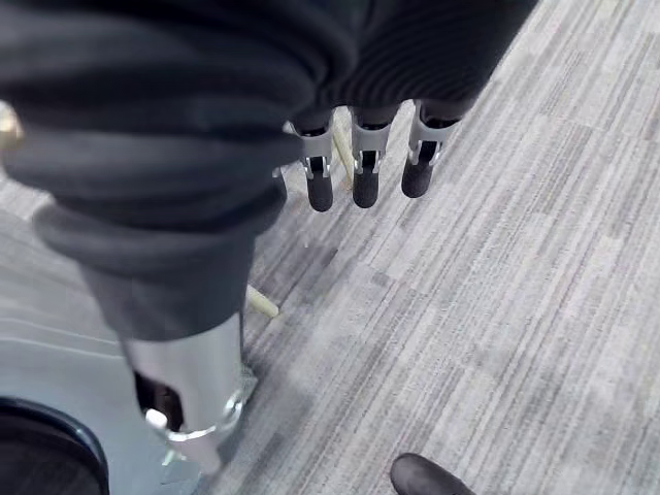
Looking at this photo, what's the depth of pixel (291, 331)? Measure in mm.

663 millimeters or so.

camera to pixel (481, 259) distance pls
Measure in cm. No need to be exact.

62 centimeters.

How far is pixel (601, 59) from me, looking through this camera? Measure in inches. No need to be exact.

Roughly 29 inches.

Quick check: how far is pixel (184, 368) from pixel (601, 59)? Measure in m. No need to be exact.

Estimated: 1.09 meters.

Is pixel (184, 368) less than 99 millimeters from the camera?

Yes

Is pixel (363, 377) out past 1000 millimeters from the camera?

No

